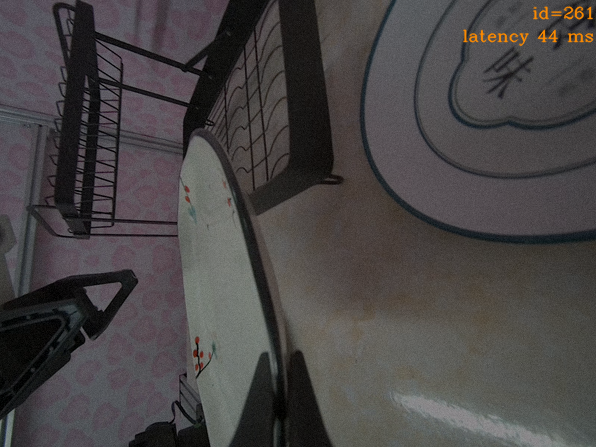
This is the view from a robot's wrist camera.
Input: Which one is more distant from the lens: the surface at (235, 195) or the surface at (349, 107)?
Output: the surface at (349, 107)
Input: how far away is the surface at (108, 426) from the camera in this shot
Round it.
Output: 25 in
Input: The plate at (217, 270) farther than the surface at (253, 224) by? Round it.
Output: 4 in
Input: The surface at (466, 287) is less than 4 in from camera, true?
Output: no
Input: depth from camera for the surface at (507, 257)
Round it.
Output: 6 in
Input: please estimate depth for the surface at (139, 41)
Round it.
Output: 21 in
